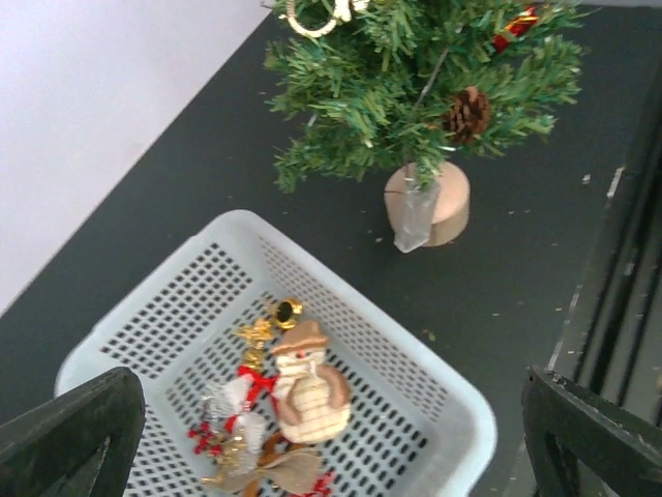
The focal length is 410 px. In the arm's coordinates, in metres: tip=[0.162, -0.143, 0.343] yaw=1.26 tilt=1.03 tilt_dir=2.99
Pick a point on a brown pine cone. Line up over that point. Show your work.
Brown pine cone: pixel (468, 119)
Spot straight below the gripper: (426, 476)
Error right in the picture ≈ 0.064 m
Error up in the picture ≈ 0.212 m
Picture right, in the arm's axes = (cos(yaw), sin(yaw)) = (cos(1.26), sin(1.26)) = (0.306, 0.952)
Picture up, in the arm's axes = (-sin(yaw), cos(yaw)) = (-0.952, 0.306)
Move = error right * picture right + error up * picture up = 0.064 * (0.306, 0.952) + 0.212 * (-0.952, 0.306) = (-0.182, 0.126) m
Goal = tip + move = (0.162, -0.143) + (-0.182, 0.126) = (-0.020, -0.017) m
Distance to move = sqrt((-0.182)^2 + 0.126^2) = 0.221 m
Lined up before moving (within 0.02 m)? 0.221 >= 0.02, so no
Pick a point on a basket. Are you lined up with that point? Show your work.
Basket: pixel (419, 437)
Spot straight below the gripper: (426, 476)
Error right in the picture ≈ -0.005 m
Error up in the picture ≈ 0.034 m
Picture right, in the arm's axes = (cos(yaw), sin(yaw)) = (cos(1.26), sin(1.26)) = (0.306, 0.952)
Picture up, in the arm's axes = (-sin(yaw), cos(yaw)) = (-0.952, 0.306)
Move = error right * picture right + error up * picture up = -0.005 * (0.306, 0.952) + 0.034 * (-0.952, 0.306) = (-0.034, 0.006) m
Goal = tip + move = (0.162, -0.143) + (-0.034, 0.006) = (0.128, -0.137) m
Distance to move = sqrt((-0.034)^2 + 0.006^2) = 0.035 m
Lined up (within 0.02 m)? 0.035 >= 0.02, so no
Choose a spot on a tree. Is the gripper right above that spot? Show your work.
Tree: pixel (359, 77)
Spot straight below the gripper: (426, 476)
Error right in the picture ≈ -0.003 m
Error up in the picture ≈ 0.212 m
Picture right, in the arm's axes = (cos(yaw), sin(yaw)) = (cos(1.26), sin(1.26)) = (0.306, 0.952)
Picture up, in the arm's axes = (-sin(yaw), cos(yaw)) = (-0.952, 0.306)
Move = error right * picture right + error up * picture up = -0.003 * (0.306, 0.952) + 0.212 * (-0.952, 0.306) = (-0.203, 0.062) m
Goal = tip + move = (0.162, -0.143) + (-0.203, 0.062) = (-0.041, -0.081) m
Distance to move = sqrt((-0.203)^2 + 0.062^2) = 0.212 m
Lined up (within 0.02 m)? 0.212 >= 0.02, so no
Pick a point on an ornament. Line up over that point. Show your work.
Ornament: pixel (311, 390)
Spot straight below the gripper: (426, 476)
Error right in the picture ≈ -0.108 m
Error up in the picture ≈ 0.079 m
Picture right, in the arm's axes = (cos(yaw), sin(yaw)) = (cos(1.26), sin(1.26)) = (0.306, 0.952)
Picture up, in the arm's axes = (-sin(yaw), cos(yaw)) = (-0.952, 0.306)
Move = error right * picture right + error up * picture up = -0.108 * (0.306, 0.952) + 0.079 * (-0.952, 0.306) = (-0.108, -0.079) m
Goal = tip + move = (0.162, -0.143) + (-0.108, -0.079) = (0.054, -0.222) m
Distance to move = sqrt((-0.108)^2 + (-0.079)^2) = 0.134 m
Lined up before moving (within 0.02 m)? 0.134 >= 0.02, so no
